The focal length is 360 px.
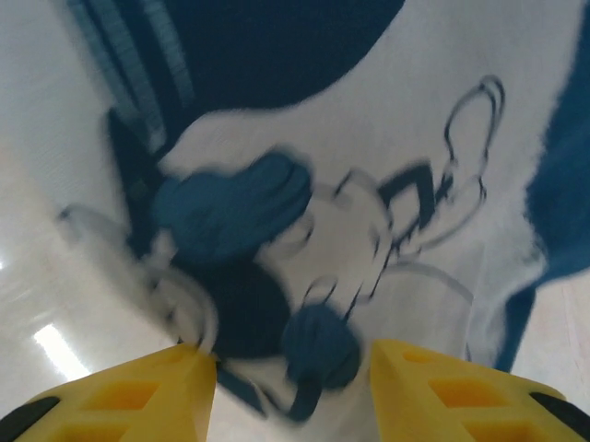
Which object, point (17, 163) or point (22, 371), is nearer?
point (17, 163)

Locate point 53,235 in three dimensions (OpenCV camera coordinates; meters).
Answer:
(-0.102, 0.006, 0.154)

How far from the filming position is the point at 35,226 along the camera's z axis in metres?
0.15

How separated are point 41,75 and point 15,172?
0.04 metres

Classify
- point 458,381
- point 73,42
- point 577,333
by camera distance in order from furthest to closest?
1. point 577,333
2. point 73,42
3. point 458,381

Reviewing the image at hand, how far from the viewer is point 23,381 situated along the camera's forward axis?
17.0 centimetres

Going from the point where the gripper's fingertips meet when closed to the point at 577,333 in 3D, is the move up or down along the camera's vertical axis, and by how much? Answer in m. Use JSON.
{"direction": "down", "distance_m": 0.040}

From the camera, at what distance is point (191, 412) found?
0.07 meters

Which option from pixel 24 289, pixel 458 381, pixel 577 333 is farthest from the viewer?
pixel 577 333

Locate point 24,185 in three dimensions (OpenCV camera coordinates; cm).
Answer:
(-10.9, -1.5, 14.7)

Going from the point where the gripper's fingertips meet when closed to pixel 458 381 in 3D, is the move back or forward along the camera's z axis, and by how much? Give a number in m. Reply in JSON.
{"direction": "back", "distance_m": 0.022}

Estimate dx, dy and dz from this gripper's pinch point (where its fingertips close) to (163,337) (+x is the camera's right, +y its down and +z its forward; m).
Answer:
(-0.063, 0.022, 0.085)

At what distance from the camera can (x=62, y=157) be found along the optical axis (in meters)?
0.15

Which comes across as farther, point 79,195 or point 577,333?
point 577,333

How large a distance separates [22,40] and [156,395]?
0.14 meters

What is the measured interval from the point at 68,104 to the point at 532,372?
309mm

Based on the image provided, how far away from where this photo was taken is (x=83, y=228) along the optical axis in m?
0.16

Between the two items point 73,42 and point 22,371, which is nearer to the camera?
point 73,42

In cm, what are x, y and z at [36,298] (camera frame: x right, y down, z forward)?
(-11.3, 3.4, 16.0)

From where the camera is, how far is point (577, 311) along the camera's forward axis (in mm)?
235

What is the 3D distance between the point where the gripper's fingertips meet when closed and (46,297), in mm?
129

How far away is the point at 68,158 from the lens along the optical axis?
5.80 inches

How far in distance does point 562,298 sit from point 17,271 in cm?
30.3

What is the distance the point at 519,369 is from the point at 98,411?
0.871ft

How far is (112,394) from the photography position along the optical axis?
7.0cm

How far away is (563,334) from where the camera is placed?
0.781 ft

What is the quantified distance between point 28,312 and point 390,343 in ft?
0.53
